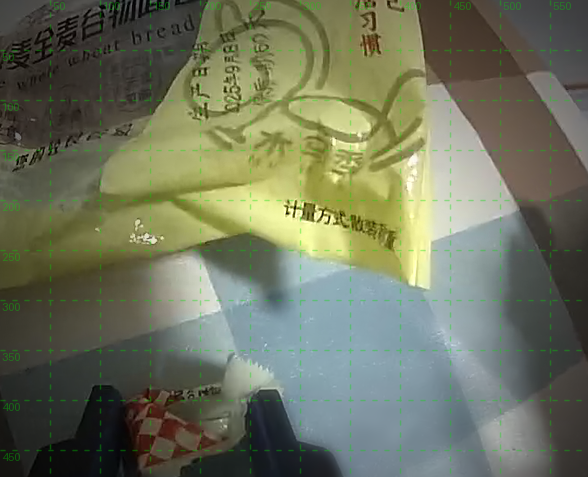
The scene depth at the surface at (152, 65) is 120 mm.
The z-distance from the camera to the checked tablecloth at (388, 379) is 145 mm.
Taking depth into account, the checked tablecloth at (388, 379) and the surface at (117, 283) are 84 mm apart.
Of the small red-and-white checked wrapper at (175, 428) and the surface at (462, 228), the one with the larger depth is the surface at (462, 228).
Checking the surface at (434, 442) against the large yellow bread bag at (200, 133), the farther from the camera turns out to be the surface at (434, 442).
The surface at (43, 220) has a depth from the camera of 109 mm.
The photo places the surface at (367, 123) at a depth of 101 mm.
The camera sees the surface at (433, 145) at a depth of 192 mm.
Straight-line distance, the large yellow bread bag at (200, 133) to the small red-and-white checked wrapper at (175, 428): 64 mm.
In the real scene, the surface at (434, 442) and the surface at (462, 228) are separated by 76 mm, point to point.
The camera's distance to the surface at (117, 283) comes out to 132 mm.
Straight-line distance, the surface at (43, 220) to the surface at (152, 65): 48 mm.
